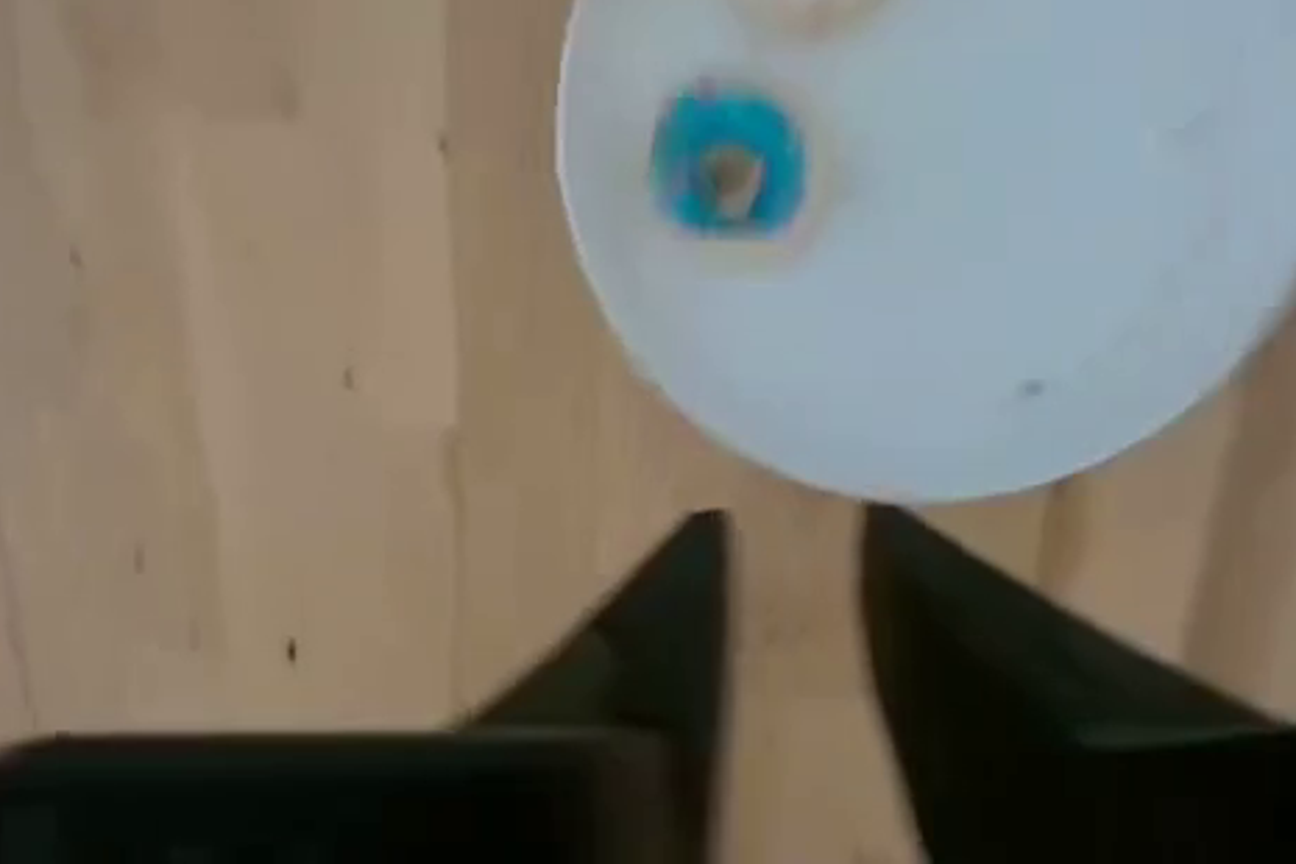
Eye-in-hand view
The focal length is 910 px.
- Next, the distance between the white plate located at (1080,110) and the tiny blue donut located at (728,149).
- It's about 10.0 centimetres.
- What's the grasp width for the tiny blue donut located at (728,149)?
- It's about 4.4 centimetres across.
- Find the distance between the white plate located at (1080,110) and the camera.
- The camera is 25.4 centimetres from the white plate located at (1080,110).
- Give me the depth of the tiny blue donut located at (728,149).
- That's 25.6 centimetres.
